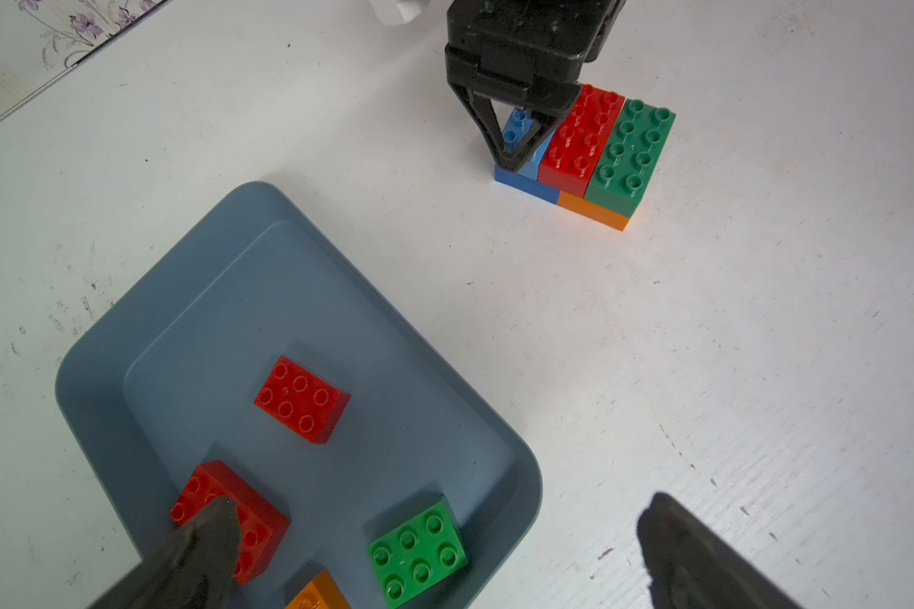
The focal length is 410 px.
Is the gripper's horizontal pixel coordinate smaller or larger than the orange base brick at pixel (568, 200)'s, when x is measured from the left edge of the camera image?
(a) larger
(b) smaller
(b)
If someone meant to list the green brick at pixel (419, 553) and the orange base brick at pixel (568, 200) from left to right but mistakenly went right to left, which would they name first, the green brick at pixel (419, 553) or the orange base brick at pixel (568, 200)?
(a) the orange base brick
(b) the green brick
(a)
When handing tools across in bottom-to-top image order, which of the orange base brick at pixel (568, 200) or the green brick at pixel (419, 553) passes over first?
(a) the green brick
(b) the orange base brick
(a)
